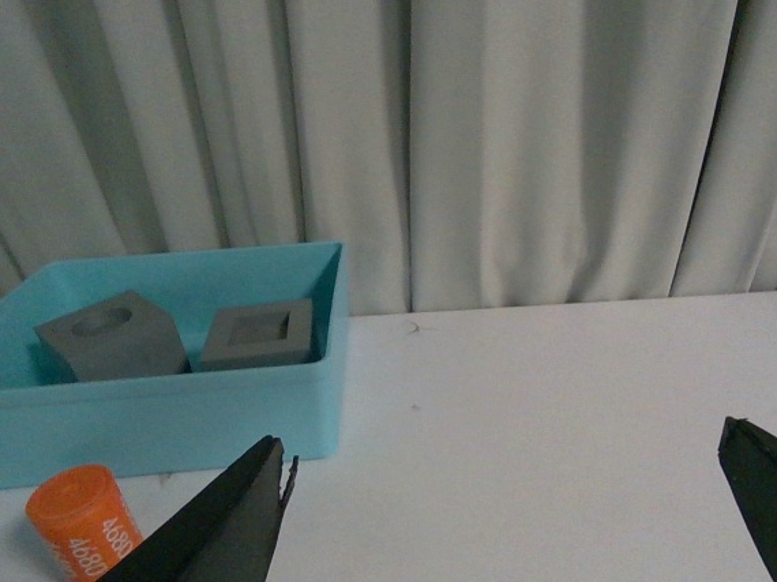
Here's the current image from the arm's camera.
Does the orange cylinder lie more than 400 mm away from the gripper's fingertips in a direct line?
no
to line up with the square-recess cube located at x=250, y=335, should the gripper go left or right?
left
Image question: is the square-recess cube located at x=250, y=335 up or down from the orange cylinder?
up
Is advancing the gripper 500 mm enough to take its fingertips past the square-recess cube located at x=250, y=335?
yes
